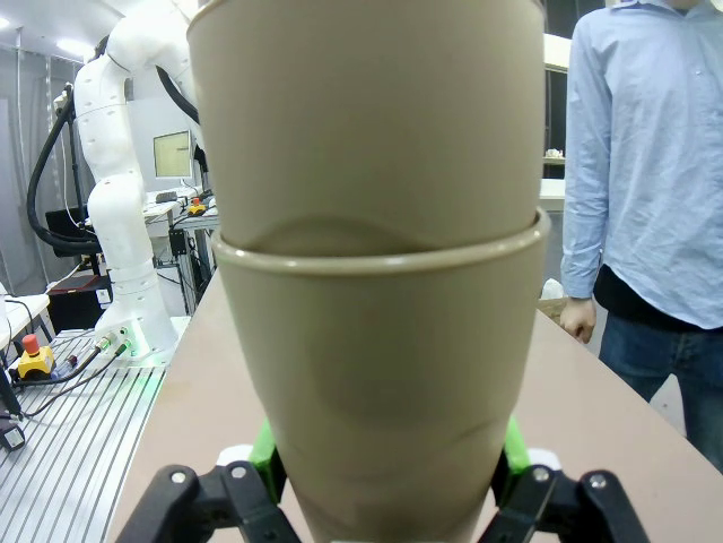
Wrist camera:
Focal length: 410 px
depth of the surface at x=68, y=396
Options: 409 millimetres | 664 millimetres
664 millimetres
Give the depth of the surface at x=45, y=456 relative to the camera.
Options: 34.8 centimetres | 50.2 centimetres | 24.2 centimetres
50.2 centimetres
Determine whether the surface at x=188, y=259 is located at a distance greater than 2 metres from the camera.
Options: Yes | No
Yes
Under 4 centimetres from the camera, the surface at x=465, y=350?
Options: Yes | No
No
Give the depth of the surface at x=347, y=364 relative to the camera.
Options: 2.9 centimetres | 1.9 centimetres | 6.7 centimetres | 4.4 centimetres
6.7 centimetres
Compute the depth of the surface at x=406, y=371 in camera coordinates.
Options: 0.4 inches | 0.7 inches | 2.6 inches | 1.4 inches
2.6 inches
